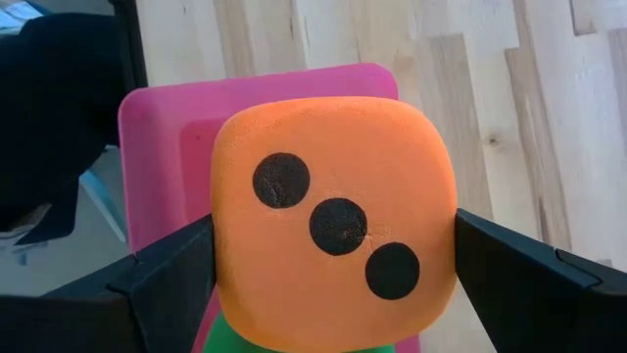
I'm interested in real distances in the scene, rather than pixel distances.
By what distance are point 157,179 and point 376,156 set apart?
0.206 metres

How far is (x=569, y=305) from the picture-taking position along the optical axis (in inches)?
2.42

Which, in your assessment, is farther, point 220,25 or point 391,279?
point 220,25

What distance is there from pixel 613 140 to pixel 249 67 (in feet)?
1.011

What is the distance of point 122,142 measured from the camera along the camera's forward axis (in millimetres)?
214

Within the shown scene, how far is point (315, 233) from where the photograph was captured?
0.299ft

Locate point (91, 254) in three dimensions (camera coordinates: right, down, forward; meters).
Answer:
(-0.796, 0.290, 1.138)

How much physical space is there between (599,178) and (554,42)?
0.118 meters

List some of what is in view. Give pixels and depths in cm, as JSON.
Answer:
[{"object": "orange die", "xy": [335, 223], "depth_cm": 9.1}]

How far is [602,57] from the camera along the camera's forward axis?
0.843ft

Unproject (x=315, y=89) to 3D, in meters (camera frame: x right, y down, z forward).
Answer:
(0.003, -0.057, 0.217)

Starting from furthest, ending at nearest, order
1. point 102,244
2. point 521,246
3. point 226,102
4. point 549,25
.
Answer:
point 102,244 > point 549,25 > point 226,102 > point 521,246

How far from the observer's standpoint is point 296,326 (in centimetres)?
9.1

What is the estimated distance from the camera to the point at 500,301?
0.081 m

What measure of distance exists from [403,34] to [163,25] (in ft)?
0.689

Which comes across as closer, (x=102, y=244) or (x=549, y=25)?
(x=549, y=25)

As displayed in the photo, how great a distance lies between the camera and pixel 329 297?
3.60 inches

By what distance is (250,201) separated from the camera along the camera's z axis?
0.090 m
